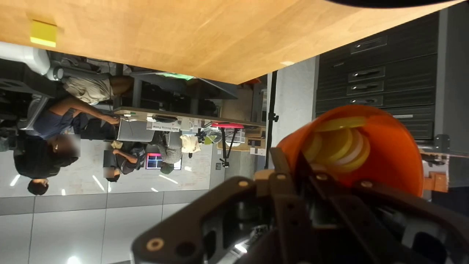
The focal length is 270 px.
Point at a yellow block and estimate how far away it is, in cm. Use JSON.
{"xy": [44, 33], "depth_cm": 44.5}
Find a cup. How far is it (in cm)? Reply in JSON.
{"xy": [392, 161], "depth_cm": 17.9}
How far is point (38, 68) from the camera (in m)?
1.477
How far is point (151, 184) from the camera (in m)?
5.037
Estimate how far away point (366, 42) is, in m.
1.536
